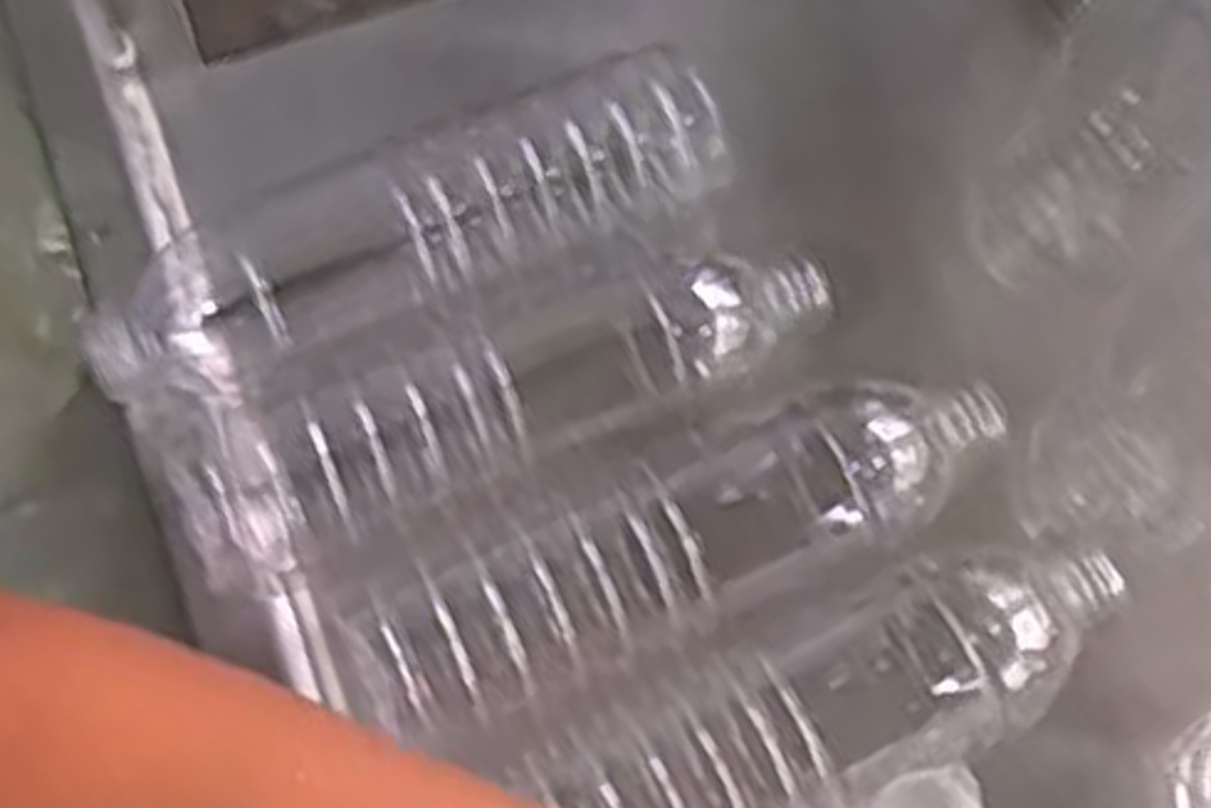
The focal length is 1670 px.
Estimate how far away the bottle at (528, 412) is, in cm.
52.7
